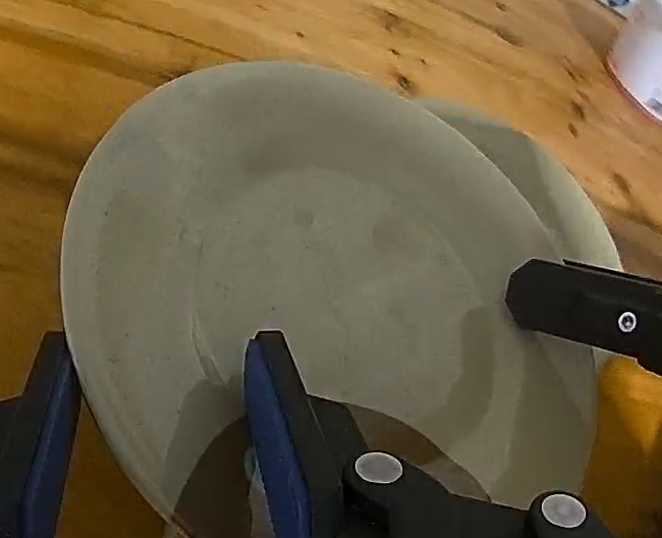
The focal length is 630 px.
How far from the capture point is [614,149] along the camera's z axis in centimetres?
41.5

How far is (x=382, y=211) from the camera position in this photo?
17.9 cm

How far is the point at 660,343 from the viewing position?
136mm

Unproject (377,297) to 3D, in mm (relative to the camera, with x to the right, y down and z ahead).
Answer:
(12, 7, 165)

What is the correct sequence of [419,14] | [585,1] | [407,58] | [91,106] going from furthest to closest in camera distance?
[585,1], [419,14], [407,58], [91,106]

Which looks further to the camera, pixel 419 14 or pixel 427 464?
pixel 419 14

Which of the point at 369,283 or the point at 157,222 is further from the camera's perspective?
the point at 369,283

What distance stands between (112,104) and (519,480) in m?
0.201

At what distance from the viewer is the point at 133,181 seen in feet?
0.433

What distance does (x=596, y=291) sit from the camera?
15.6cm

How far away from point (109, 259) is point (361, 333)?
0.067 m

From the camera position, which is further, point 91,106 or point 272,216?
point 91,106

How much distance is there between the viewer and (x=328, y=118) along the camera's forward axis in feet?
0.581

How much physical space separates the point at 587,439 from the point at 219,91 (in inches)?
5.44

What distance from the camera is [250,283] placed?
146mm

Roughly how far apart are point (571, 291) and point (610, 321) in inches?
0.59

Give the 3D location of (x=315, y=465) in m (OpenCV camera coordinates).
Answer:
(-0.001, 0.028, 0.086)

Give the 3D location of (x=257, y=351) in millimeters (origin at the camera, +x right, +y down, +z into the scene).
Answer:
(-13, 15, 114)

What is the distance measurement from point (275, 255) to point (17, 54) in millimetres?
162

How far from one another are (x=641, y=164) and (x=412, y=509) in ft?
1.403

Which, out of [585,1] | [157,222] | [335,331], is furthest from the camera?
[585,1]

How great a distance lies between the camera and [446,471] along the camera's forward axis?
0.150m

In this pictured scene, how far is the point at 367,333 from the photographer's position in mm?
159
